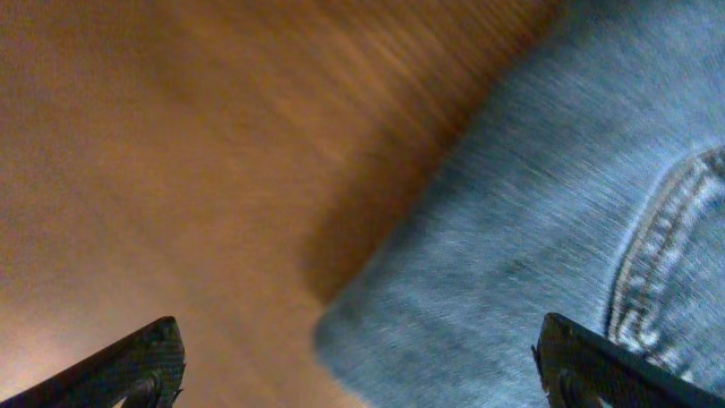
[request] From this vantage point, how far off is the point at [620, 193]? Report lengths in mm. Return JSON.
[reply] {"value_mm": 119}
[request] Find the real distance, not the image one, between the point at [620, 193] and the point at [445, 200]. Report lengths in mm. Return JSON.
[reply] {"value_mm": 56}
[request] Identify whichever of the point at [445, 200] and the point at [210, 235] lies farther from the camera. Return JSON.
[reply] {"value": "point at [210, 235]"}
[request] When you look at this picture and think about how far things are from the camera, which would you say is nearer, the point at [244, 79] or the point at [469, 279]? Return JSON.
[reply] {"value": "point at [469, 279]"}
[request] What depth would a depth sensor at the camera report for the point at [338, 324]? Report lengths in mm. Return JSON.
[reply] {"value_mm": 138}
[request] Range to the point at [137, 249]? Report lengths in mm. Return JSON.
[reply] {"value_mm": 160}
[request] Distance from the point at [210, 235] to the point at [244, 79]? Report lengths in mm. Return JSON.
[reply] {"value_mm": 68}
